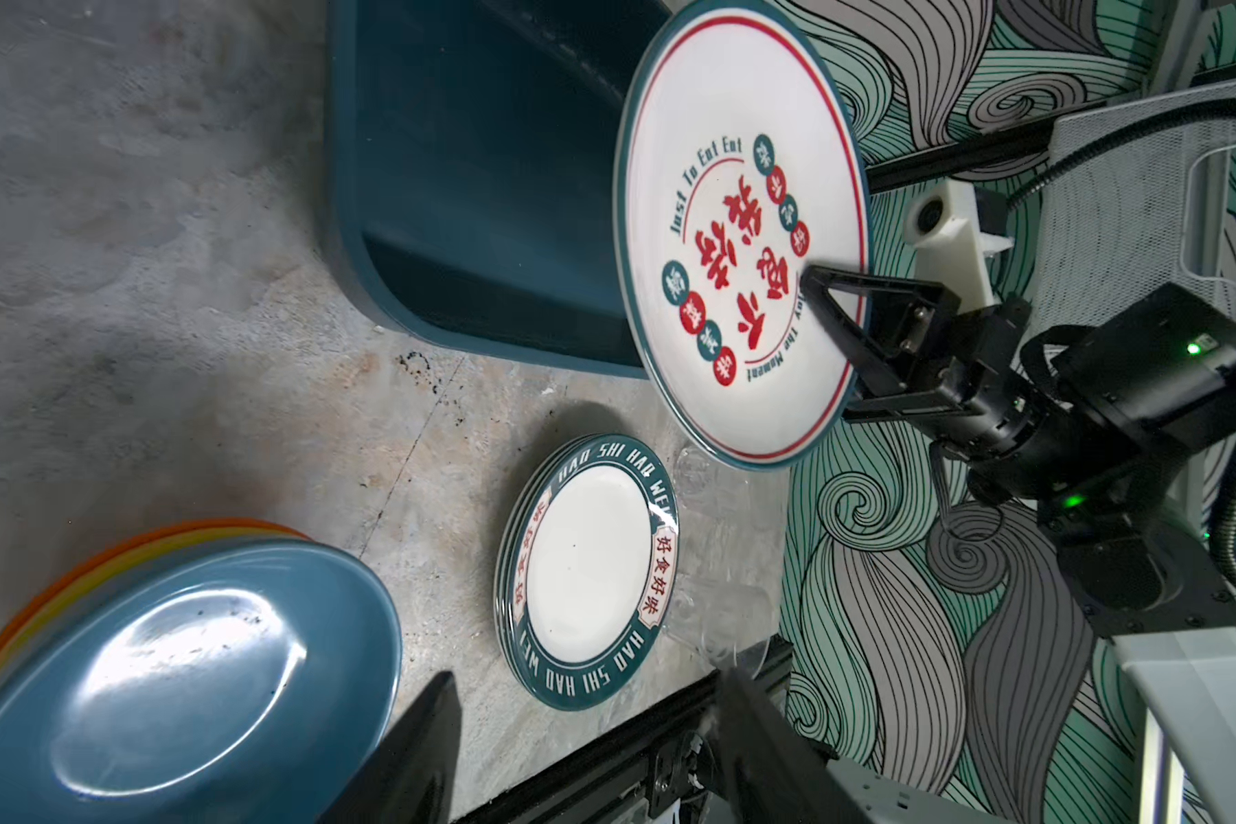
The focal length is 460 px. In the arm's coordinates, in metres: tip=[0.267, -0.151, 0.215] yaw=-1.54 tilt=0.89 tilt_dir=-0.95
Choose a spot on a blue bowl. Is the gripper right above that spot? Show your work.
Blue bowl: pixel (198, 699)
Spot straight below the gripper: (362, 565)
Error right in the image: about -0.044 m
Error up in the image: about -0.044 m
Image right, in the arm's axes = (cos(yaw), sin(yaw)) = (cos(-1.54), sin(-1.54)) = (0.031, -1.000)
Image up, in the arm's axes = (-sin(yaw), cos(yaw)) = (1.000, 0.031)
Move = error right * image right + error up * image up = -0.044 * (0.031, -1.000) + (-0.044) * (1.000, 0.031) = (-0.045, 0.043) m
New position = tip + move = (0.267, -0.151) + (-0.045, 0.043) = (0.222, -0.108) m
Length of the move = sqrt((-0.045)^2 + 0.043^2) = 0.062 m
Lined up (within 0.02 m)? 0.062 >= 0.02, so no
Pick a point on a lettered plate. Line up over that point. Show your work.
Lettered plate: pixel (592, 551)
Spot straight below the gripper: (362, 565)
Error right in the image: about 0.217 m
Error up in the image: about -0.055 m, after correcting for the viewing angle (in raw pixels, the point is above the landing spot)
Image right, in the arm's axes = (cos(yaw), sin(yaw)) = (cos(-1.54), sin(-1.54)) = (0.031, -1.000)
Image up, in the arm's axes = (-sin(yaw), cos(yaw)) = (1.000, 0.031)
Move = error right * image right + error up * image up = 0.217 * (0.031, -1.000) + (-0.055) * (1.000, 0.031) = (-0.048, -0.219) m
New position = tip + move = (0.267, -0.151) + (-0.048, -0.219) = (0.219, -0.370) m
Length of the move = sqrt((-0.048)^2 + (-0.219)^2) = 0.224 m
Already lined up (within 0.02 m)? 0.224 >= 0.02, so no
